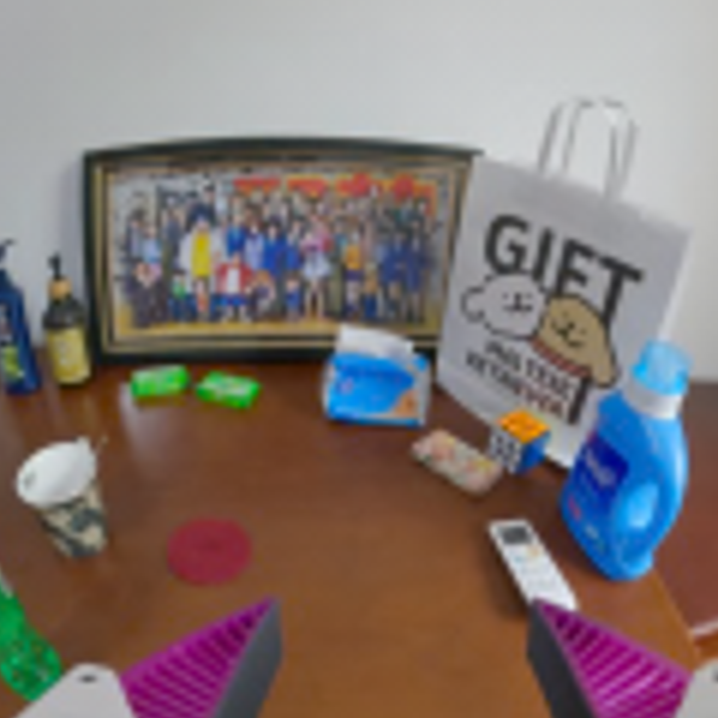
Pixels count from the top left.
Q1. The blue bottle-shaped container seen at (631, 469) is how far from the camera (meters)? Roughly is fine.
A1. 0.45 meters

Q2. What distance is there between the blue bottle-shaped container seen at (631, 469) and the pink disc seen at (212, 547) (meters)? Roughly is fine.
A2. 0.43 meters

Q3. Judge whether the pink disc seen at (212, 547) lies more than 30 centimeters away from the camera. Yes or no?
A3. Yes

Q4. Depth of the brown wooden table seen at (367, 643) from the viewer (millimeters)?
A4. 420 millimeters

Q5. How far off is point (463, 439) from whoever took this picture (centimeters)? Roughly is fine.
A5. 70 centimeters

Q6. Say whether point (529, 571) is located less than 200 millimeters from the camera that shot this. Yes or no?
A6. No

